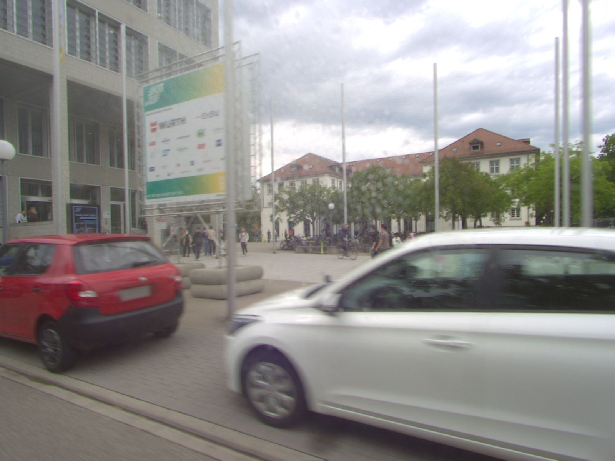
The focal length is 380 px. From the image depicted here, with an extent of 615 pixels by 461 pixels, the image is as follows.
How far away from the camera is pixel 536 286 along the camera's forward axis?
3.28 m

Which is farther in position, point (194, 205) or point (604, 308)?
point (194, 205)

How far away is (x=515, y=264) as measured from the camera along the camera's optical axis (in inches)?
90.8

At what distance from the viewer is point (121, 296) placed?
425 centimetres

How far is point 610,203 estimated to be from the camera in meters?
20.9

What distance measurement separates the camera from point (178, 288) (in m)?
5.12

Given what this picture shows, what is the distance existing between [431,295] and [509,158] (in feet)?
182

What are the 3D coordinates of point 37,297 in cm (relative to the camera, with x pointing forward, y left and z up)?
(433, 309, -74)

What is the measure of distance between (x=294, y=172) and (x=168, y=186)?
61680 mm

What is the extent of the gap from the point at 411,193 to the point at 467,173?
6.48 m

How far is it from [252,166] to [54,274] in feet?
17.4

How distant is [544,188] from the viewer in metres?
20.5

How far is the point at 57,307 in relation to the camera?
13.6ft

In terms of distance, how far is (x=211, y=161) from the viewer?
28.9 ft

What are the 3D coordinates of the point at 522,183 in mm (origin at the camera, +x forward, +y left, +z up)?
(22728, -12982, 2728)

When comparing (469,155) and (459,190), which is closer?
(459,190)

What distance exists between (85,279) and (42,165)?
2371 cm

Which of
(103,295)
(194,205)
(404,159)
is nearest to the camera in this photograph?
(103,295)

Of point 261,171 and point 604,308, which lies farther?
point 261,171

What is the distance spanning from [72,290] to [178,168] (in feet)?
18.5

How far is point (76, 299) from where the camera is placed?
13.4 feet

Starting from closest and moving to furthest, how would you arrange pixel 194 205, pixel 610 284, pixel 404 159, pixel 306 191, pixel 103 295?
pixel 610 284 → pixel 103 295 → pixel 194 205 → pixel 306 191 → pixel 404 159

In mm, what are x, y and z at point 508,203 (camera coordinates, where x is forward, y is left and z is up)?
(29395, -15686, 2065)
